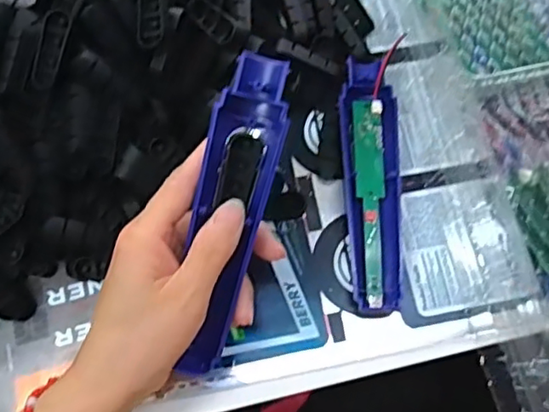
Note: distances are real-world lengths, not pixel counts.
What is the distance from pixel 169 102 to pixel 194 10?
0.221ft

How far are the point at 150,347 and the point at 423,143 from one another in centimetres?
23.5

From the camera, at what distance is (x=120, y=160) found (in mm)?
367

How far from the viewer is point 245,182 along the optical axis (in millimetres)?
334

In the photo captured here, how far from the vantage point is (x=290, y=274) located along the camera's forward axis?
0.395 m

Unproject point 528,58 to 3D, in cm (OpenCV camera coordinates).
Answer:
(17.6, -10.2, 41.2)

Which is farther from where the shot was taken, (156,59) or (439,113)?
(439,113)

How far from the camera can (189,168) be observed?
1.059ft

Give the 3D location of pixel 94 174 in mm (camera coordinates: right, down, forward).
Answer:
(-115, -20, 384)

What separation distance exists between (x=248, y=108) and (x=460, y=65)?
0.549ft

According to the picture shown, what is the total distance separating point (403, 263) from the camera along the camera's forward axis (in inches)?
15.54

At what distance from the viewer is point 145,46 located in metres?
0.369

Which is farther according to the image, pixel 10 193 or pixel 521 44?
pixel 521 44

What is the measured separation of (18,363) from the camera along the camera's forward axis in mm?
388

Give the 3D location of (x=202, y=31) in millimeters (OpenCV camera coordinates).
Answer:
(-47, -115, 391)

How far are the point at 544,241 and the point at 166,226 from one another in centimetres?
24.2

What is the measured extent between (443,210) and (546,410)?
13.7cm

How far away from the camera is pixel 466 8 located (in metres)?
0.417

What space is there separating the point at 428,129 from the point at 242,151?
15.4 cm

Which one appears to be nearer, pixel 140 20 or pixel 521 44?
pixel 140 20

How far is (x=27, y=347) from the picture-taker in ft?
1.280
